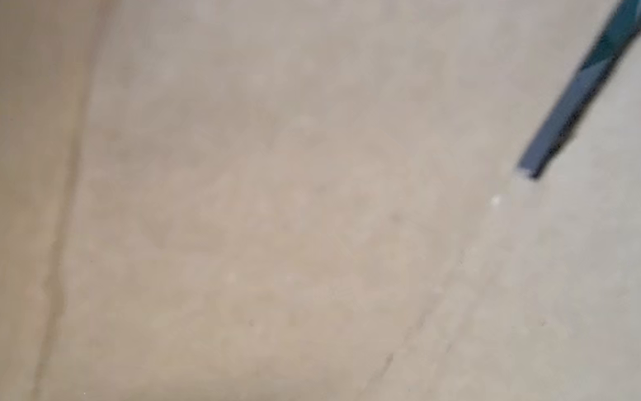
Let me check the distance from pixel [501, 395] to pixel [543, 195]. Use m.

~0.035 metres

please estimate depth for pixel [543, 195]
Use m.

~0.088 metres

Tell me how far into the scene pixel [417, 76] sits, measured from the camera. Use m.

~0.070 metres

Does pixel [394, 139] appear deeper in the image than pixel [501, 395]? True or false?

False

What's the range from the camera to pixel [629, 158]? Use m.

~0.094 metres

